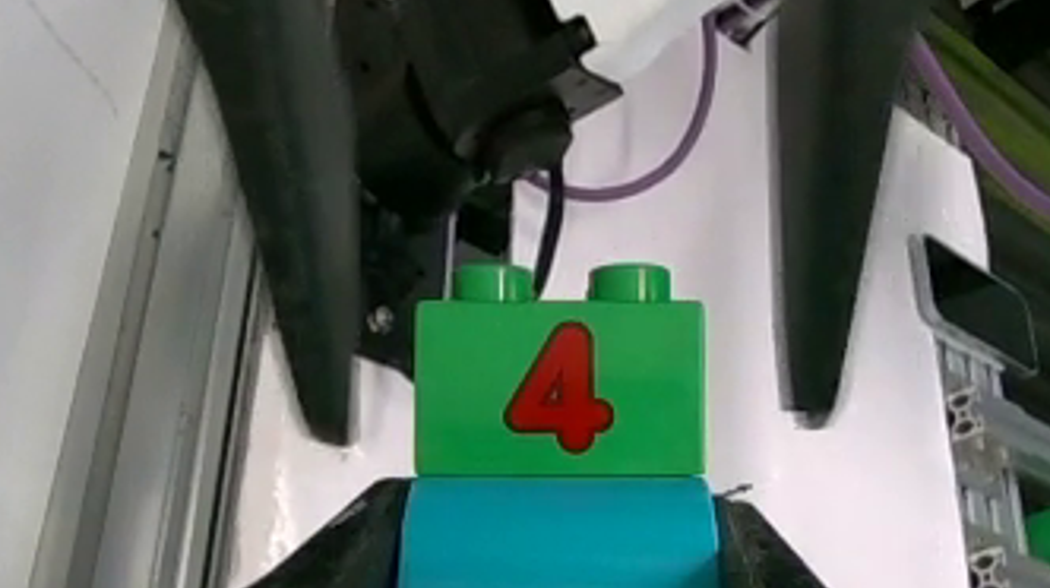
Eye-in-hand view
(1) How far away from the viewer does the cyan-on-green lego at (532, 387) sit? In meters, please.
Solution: Approximately 0.137 m
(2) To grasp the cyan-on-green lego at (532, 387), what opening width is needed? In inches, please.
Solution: Approximately 0.8 in
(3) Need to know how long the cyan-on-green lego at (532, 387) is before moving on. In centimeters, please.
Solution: Approximately 3.2 cm
